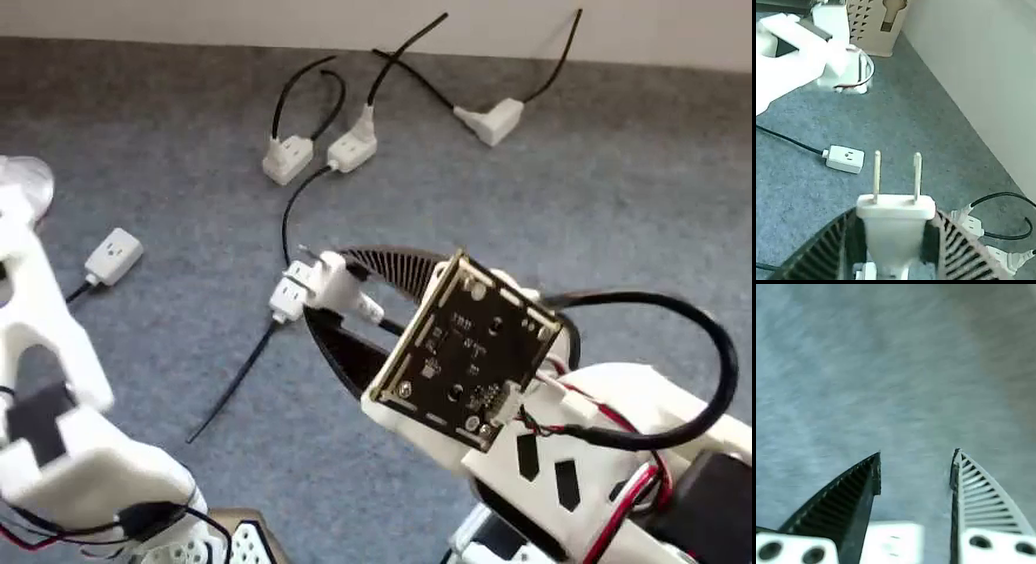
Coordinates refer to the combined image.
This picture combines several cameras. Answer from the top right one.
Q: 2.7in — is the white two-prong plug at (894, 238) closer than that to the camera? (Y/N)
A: N.
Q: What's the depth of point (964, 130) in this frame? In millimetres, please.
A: I'd say 648mm.
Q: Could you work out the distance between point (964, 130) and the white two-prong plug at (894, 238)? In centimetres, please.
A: That's roughly 54.7cm.
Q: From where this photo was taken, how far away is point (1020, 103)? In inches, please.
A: Point (1020, 103) sits about 22.9in away.
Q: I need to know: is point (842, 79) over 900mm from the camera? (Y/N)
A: N.
